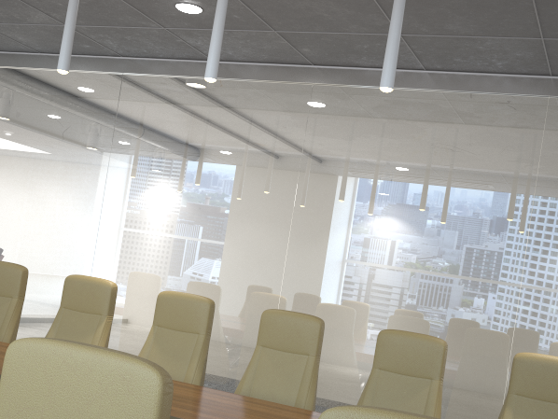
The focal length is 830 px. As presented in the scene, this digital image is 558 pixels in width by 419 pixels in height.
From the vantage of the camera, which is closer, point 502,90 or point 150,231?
point 502,90

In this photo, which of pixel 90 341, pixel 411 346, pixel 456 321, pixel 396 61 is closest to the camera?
pixel 396 61

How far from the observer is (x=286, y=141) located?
745cm

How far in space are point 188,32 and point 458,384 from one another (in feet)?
11.9

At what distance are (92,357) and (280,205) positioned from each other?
559 centimetres

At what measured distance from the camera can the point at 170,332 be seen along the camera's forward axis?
5642 millimetres

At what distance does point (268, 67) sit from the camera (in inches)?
298

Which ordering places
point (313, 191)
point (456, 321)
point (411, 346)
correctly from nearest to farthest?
point (411, 346) → point (456, 321) → point (313, 191)

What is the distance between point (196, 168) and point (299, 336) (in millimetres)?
2883

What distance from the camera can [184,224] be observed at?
7.72 meters

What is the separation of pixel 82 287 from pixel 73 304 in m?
0.15

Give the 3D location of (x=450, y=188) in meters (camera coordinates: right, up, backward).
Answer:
(1.40, 0.17, -6.86)

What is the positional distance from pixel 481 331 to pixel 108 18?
3.96 metres

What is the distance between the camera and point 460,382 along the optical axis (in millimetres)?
6619

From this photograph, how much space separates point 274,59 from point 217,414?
409 centimetres

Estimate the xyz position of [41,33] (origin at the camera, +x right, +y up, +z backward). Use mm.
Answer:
(-2202, 1631, -7716)

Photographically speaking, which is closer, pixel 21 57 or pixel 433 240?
pixel 433 240

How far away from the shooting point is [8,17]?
7328mm

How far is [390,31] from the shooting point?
422cm

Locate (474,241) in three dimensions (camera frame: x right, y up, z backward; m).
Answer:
(1.58, -0.26, -6.73)

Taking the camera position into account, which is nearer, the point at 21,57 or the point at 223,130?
the point at 223,130

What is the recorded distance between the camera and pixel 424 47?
6385mm

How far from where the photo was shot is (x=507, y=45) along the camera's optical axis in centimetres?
605
